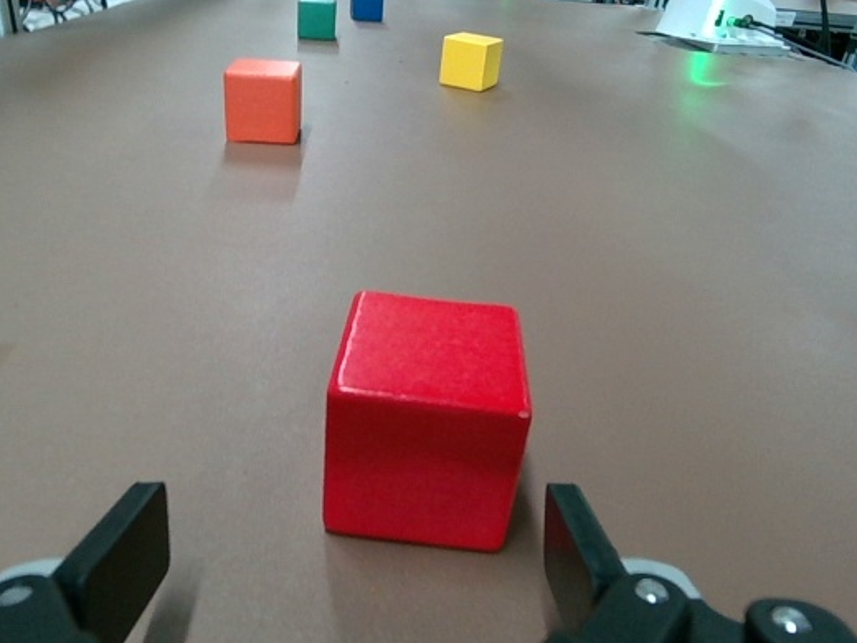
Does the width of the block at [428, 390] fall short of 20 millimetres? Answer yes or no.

No.

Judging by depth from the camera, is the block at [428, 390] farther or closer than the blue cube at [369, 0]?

Closer.

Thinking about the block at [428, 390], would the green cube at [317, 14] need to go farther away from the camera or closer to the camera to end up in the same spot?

Closer.

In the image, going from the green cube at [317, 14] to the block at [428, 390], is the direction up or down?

Down.

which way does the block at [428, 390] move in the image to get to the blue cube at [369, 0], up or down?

Up.

